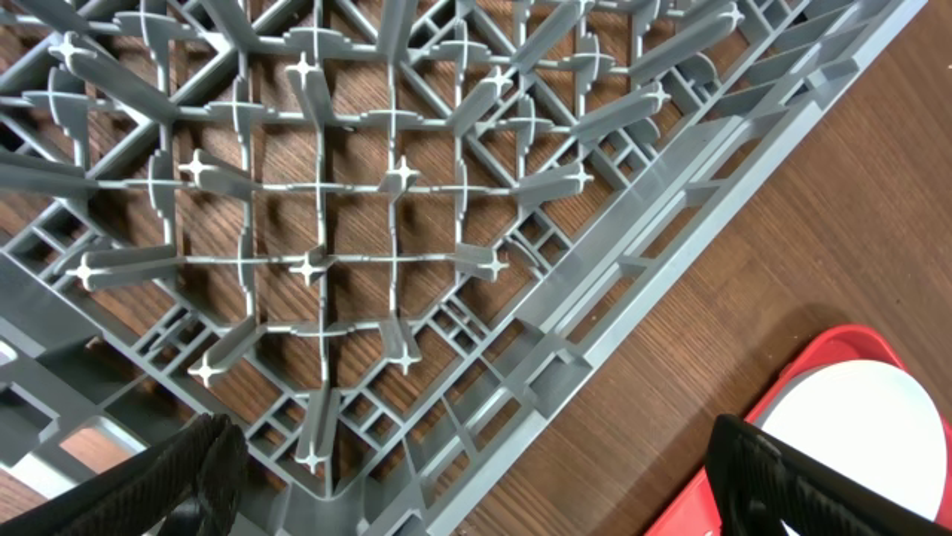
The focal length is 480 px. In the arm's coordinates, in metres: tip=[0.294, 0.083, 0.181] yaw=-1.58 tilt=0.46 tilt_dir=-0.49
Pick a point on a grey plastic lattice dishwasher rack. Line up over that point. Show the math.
Grey plastic lattice dishwasher rack: at (814, 39)
Spot straight below the gripper: (411, 332)
Offset right in the picture ≈ 0.236 m
Offset up in the picture ≈ 0.160 m
Picture right, in the arm's axes = (cos(yaw), sin(yaw)) = (cos(-1.58), sin(-1.58)) = (-0.009, -1.000)
Picture up, in the arm's axes = (-sin(yaw), cos(yaw)) = (1.000, -0.009)
Move = offset right × picture right + offset up × picture up = 0.236 × (-0.009, -1.000) + 0.160 × (1.000, -0.009) = (0.158, -0.237) m
Target = tip + move = (0.294, 0.083) + (0.158, -0.237) = (0.452, -0.154) m
Length of the move = √(0.158² + (-0.237)²) = 0.285 m
Lined up already (within 0.02 m)? 0.285 ≥ 0.02, so no
